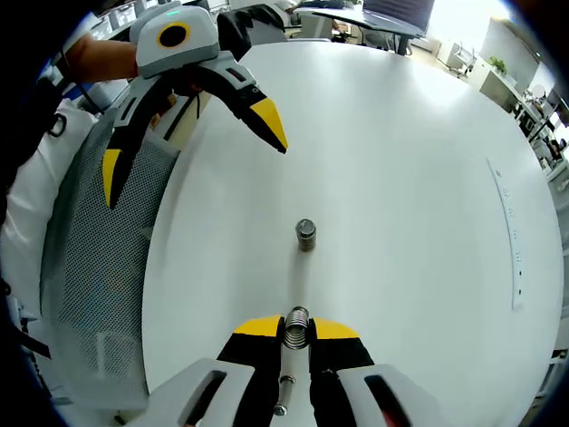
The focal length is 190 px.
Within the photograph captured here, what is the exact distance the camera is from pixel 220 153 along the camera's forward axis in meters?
0.255

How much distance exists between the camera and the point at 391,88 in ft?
0.957

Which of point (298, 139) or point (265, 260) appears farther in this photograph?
point (298, 139)

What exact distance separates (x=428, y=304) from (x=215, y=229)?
0.259m

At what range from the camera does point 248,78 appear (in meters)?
0.133

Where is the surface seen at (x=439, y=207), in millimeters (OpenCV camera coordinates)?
(202, -12, 191)

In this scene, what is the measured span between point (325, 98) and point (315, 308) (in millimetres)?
314

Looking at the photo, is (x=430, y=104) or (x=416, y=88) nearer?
(x=430, y=104)

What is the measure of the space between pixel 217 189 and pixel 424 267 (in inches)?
10.40

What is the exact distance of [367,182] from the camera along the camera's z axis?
213mm

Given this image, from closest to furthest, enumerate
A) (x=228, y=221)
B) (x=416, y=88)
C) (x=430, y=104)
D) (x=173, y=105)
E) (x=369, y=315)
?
(x=369, y=315), (x=228, y=221), (x=430, y=104), (x=416, y=88), (x=173, y=105)

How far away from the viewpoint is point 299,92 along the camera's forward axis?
0.296 m

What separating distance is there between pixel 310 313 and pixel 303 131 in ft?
0.750

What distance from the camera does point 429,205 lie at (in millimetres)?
193

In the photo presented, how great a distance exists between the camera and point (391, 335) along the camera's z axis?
146mm

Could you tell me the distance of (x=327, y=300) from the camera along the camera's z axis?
0.559ft

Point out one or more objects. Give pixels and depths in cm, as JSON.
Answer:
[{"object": "held spring", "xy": [298, 325], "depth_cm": 9.8}]

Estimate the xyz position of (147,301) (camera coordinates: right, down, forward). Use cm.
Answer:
(-18.3, 11.1, 18.6)
